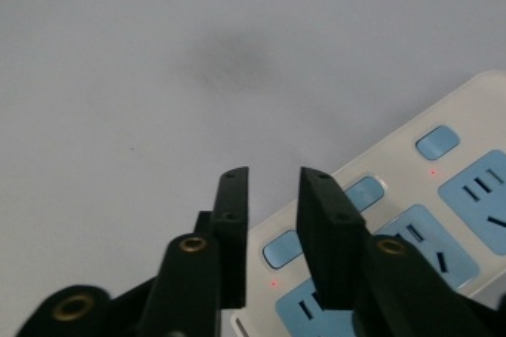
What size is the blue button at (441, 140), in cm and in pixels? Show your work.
Physical span ≈ 1.7 cm
Edges: (422, 153), (453, 132)
Apparent span = √((453 - 422)² + (153 - 132)²) = 37 px
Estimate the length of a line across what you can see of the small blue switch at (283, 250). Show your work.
Physical span ≈ 1.1 cm
Edges: (276, 239), (290, 260)
Apparent span = √((290 - 276)² + (260 - 239)²) = 25 px
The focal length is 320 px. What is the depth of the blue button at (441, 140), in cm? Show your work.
Distance from the camera = focal length × physical span / apparent span = 320 × 1.7 / 37 = 14.7 cm
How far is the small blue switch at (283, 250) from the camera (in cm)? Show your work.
Distance from the camera = focal length × physical span / apparent span = 320 × 1.1 / 25 = 14.1 cm
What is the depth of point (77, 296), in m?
0.061
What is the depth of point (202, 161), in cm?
19.2
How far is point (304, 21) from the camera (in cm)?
21.4
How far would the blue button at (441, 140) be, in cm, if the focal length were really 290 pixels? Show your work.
Distance from the camera = focal length × physical span / apparent span = 290 × 1.7 / 37 = 13.3 cm
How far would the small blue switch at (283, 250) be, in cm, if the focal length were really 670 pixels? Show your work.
Distance from the camera = focal length × physical span / apparent span = 670 × 1.1 / 25 = 29.5 cm
